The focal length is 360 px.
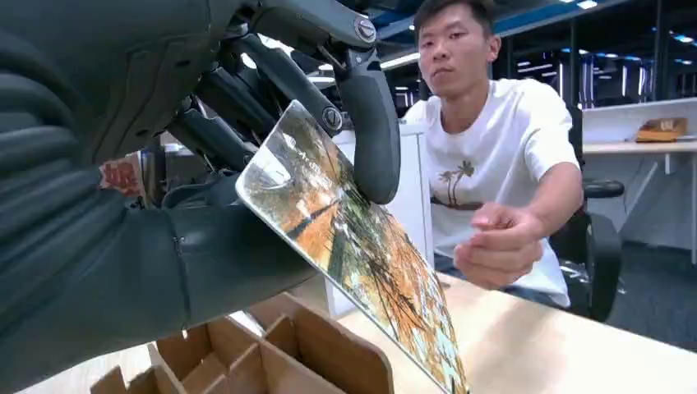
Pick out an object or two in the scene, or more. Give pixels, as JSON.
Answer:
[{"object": "card", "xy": [353, 247]}, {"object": "cardboard organiser", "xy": [272, 354]}]

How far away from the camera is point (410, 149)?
0.534 meters

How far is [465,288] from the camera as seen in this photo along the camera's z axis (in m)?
0.530

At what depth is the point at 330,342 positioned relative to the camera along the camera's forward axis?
0.684ft

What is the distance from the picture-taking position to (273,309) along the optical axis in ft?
0.860
